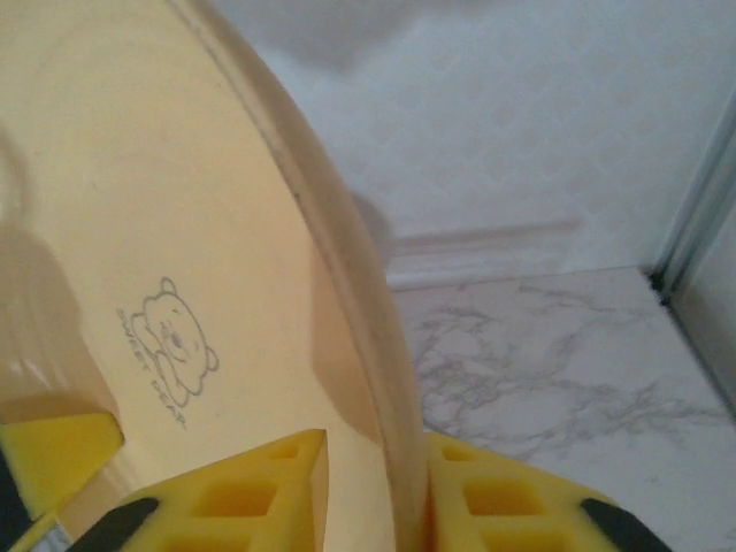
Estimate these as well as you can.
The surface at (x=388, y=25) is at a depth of 0.40 metres.
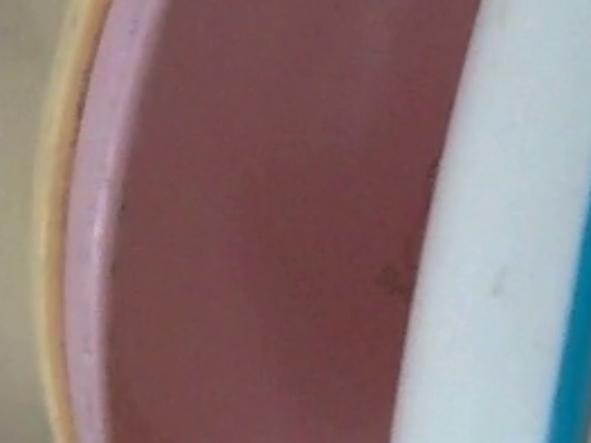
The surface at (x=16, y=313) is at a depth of 0.13 metres.
